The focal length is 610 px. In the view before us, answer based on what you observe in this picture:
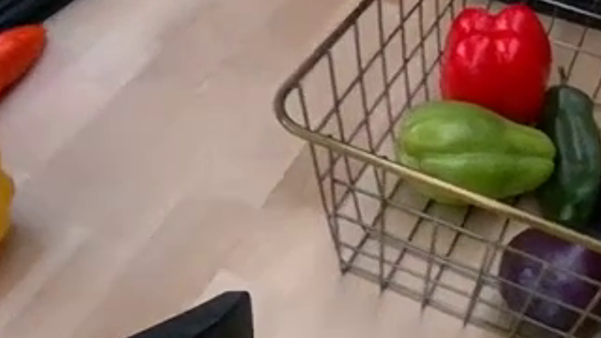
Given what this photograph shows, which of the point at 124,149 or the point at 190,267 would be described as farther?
the point at 124,149

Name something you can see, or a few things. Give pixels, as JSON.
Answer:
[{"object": "wire basket", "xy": [367, 162]}]

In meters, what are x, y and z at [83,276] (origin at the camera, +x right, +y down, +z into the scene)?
(-0.115, 0.059, 0.350)

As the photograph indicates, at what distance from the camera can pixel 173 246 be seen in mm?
362

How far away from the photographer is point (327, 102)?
1.474 feet

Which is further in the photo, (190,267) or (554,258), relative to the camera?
(190,267)

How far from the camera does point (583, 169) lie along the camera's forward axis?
0.35 m

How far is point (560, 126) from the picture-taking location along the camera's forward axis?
1.216ft

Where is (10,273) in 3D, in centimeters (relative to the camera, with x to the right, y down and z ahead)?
(-15.3, 5.7, 35.4)

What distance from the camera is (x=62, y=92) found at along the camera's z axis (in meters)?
0.46

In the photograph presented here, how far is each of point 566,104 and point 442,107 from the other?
0.09 meters

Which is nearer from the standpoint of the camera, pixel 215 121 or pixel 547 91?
pixel 547 91

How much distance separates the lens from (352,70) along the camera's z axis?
0.48 metres

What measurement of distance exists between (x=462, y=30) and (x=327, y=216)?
0.15 meters

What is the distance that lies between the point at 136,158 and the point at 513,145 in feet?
0.78

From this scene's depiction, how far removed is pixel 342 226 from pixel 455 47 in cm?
13.5

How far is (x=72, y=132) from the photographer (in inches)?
16.98

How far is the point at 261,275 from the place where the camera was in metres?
0.35
